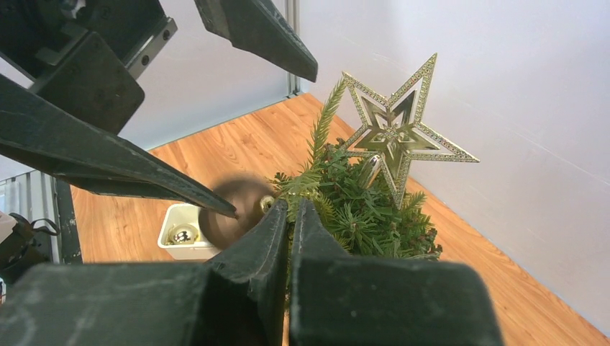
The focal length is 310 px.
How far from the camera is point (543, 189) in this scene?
1.622 ft

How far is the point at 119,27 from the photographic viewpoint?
154mm

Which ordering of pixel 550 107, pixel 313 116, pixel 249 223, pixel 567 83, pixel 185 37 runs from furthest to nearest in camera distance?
pixel 313 116
pixel 185 37
pixel 550 107
pixel 567 83
pixel 249 223

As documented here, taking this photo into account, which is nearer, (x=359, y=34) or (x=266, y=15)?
(x=266, y=15)

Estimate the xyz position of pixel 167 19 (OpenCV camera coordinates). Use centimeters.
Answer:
(-7.7, -8.6, 17.5)

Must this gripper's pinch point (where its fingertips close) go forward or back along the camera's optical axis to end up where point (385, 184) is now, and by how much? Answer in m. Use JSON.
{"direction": "forward", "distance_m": 0.056}

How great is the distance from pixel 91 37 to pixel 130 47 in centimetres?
3.7

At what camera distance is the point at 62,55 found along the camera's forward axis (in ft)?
0.408

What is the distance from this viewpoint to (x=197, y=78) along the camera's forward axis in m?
0.858

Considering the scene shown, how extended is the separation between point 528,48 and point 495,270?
39.2 cm

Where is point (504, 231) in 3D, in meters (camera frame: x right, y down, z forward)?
(0.388, 0.114, 0.586)

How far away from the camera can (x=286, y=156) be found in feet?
2.640

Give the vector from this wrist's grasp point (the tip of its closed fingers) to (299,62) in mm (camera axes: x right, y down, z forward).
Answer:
(5, -78, 22)

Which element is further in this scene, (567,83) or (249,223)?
(567,83)

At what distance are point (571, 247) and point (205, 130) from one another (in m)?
0.843

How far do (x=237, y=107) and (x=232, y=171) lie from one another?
0.995ft

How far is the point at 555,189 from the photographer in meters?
0.480

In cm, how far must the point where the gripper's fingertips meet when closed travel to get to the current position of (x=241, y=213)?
2.4

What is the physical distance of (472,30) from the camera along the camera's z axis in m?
0.494

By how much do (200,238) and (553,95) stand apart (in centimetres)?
62.1

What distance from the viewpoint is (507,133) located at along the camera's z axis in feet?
1.677

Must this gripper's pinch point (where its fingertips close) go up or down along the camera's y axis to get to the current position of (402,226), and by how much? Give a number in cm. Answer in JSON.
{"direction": "down", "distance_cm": 2.4}

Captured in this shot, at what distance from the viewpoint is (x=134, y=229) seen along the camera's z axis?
65.0 cm

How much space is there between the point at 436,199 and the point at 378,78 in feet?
1.003

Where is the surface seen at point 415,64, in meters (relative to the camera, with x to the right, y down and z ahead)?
(0.227, -0.212, 0.614)

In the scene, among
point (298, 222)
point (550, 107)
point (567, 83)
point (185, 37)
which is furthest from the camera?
point (185, 37)
